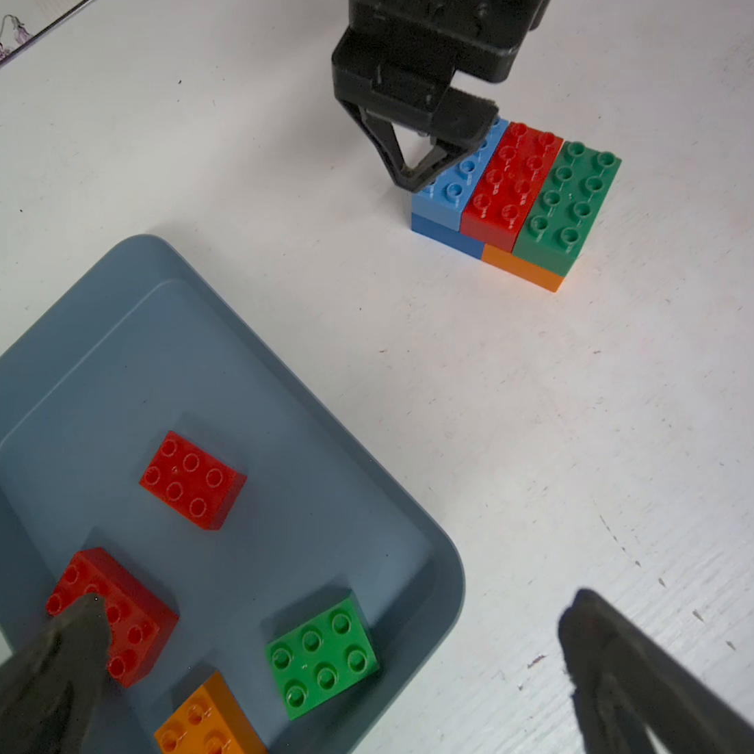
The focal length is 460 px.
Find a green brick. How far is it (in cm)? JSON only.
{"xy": [321, 657], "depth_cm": 21.9}
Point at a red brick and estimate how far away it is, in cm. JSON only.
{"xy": [192, 479], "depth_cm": 25.3}
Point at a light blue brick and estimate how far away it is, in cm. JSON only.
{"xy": [456, 183], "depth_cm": 25.5}
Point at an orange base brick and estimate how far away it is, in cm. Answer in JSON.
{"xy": [525, 268], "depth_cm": 26.6}
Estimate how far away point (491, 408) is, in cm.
26.0
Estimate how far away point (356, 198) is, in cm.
31.5
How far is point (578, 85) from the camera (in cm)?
31.2
